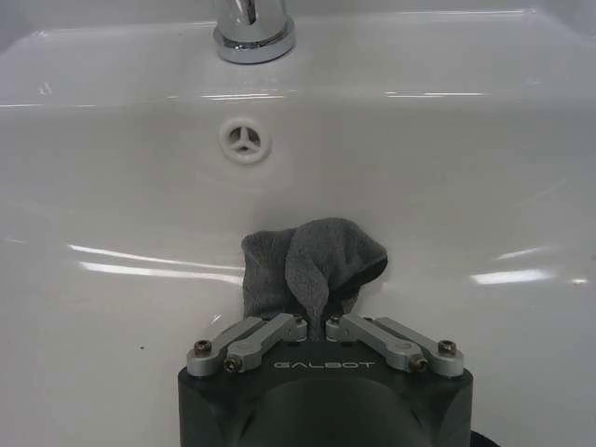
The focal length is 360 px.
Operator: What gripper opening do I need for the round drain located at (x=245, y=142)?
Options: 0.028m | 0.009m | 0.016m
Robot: 0.028m
